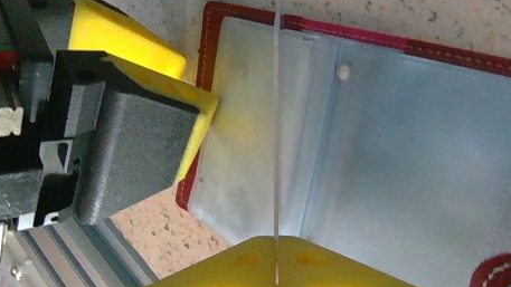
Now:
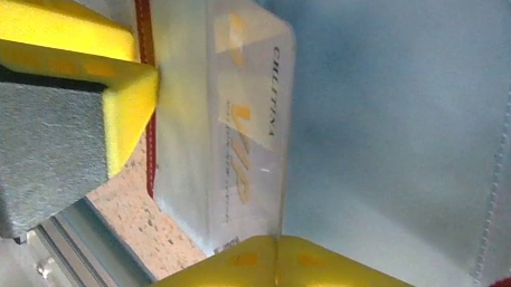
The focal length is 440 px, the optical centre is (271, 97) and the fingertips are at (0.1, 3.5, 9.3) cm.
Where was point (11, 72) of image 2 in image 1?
[143, 89]
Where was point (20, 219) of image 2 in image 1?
[102, 208]
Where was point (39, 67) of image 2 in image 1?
[157, 87]
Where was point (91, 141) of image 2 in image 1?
[175, 151]
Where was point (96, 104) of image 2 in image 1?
[191, 123]
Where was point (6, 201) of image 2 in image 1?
[99, 192]
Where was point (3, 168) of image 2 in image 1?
[111, 164]
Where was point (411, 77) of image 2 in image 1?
[448, 127]
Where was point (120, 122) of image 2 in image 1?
[195, 138]
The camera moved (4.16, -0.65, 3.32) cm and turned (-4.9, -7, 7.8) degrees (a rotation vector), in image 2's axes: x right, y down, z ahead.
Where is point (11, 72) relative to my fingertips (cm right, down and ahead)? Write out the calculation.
In image 1: (143, 89)
Lens distortion: small
Corrected for the turn = (143, 89) rotated by (4.9, 7, -7.8) degrees = (197, 65)
Parallax in x = 197 - 11 = 186 px
Pixels from centre = 197 - 271 = -74 px
Depth = (focal length · move right - pixels from centre · move ahead) / parallax = (440 · 4.16 - (-74) · 3.32) / 186 = (1830.4 - (-245.68)) / 186 = 2076.08 / 186 = 11.2 cm
Right of the camera = (x - centre x) · depth / focal length = (11 - 271) · 11.2 / 440 = -6.6 cm
Down from the camera = (y - centre y) · depth / focal length = (72 - 97) · 11.2 / 440 = -0.6 cm
Offset = (right, down, depth) - fingertips = (-6.6, -0.6, 11.2) - (0.1, 3.5, 9.3) = (-6.7, -4.1, 1.9) cm
Would closing now pinch that exact spot? no
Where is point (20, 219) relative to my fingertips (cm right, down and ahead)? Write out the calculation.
In image 1: (102, 208)
Lens distortion: small
Corrected for the turn = (102, 208) rotated by (4.9, 7, -7.8) degrees = (177, 183)
Parallax in x = 177 - 20 = 157 px
Pixels from centre = 177 - 271 = -94 px
Depth = (focal length · move right - pixels from centre · move ahead) / parallax = (440 · 4.16 - (-94) · 3.32) / 157 = (1830.4 - (-312.08)) / 157 = 2142.48 / 157 = 13.6 cm
Right of the camera = (x - centre x) · depth / focal length = (20 - 271) · 13.6 / 440 = -7.8 cm
Down from the camera = (y - centre y) · depth / focal length = (219 - 97) · 13.6 / 440 = 3.8 cm
Offset = (right, down, depth) - fingertips = (-7.8, 3.8, 13.6) - (0.1, 3.5, 9.3) = (-7.9, 0.3, 4.3) cm
Would closing now pinch that exact spot? no
